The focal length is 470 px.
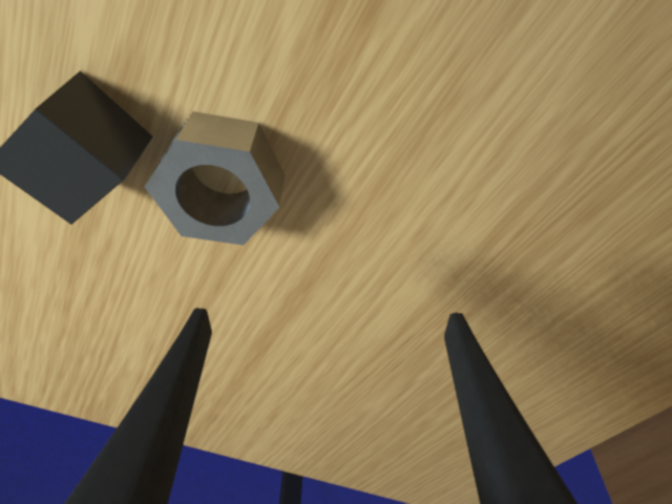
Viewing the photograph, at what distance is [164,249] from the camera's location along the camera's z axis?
199 millimetres

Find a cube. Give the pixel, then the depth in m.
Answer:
(72,149), 0.136 m

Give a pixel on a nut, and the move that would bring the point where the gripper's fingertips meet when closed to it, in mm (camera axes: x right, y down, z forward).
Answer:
[206,203], offset (-45, -36, 47)

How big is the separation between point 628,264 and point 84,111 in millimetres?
213

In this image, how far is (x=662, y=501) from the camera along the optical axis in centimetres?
46.3

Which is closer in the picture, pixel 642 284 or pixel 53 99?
pixel 53 99

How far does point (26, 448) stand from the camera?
1606mm

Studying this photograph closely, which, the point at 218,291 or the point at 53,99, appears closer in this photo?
the point at 53,99

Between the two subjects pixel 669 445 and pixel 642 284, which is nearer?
pixel 642 284

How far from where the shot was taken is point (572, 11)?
136 mm

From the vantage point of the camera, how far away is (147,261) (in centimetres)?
20.4

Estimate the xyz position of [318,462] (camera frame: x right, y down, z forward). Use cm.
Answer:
(-1.2, 14.5, 32.4)

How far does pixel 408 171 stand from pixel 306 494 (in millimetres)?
1899

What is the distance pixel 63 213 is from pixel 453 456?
0.276 meters

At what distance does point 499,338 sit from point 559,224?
0.236 feet

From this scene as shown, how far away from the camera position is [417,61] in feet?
0.479

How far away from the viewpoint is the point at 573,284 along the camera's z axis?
208 mm

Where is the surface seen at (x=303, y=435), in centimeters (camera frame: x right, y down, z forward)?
(-2.0, 11.7, 30.0)

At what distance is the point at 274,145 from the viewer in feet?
0.544
